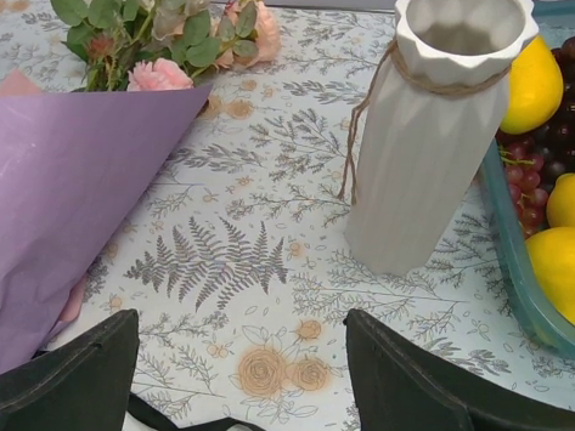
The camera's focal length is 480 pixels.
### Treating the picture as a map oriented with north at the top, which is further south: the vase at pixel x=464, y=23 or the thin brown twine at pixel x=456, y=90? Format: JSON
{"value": "the thin brown twine"}

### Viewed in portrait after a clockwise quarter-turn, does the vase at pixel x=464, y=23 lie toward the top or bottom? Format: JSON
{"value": "bottom"}

